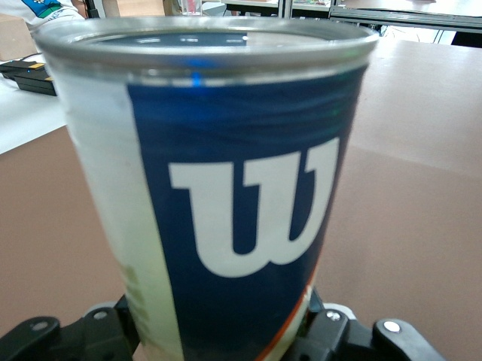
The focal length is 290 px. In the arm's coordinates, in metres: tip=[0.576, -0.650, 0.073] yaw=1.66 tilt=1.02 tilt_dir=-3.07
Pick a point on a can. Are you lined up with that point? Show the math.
Can: pixel (209, 123)
Going straight down, the gripper lands at: (229, 351)
Offset right in the picture ≈ 0.002 m
Offset up in the picture ≈ -0.040 m (measured in the arm's xy plane; from this camera angle, the point appears above the landing spot)
Picture right, in the arm's axes = (cos(yaw), sin(yaw)) = (cos(1.66), sin(1.66)) = (-0.089, 0.996)
Picture up, in the arm's axes = (-sin(yaw), cos(yaw)) = (-0.996, -0.089)
Move = offset right × picture right + offset up × picture up = 0.002 × (-0.089, 0.996) + (-0.040) × (-0.996, -0.089) = (0.040, 0.006) m
New position = tip + move = (0.576, -0.650) + (0.040, 0.006) = (0.616, -0.644) m
Length of the move = √(0.040² + 0.006²) = 0.040 m
Lined up (within 0.02 m)? 0.040 ≥ 0.02, so no
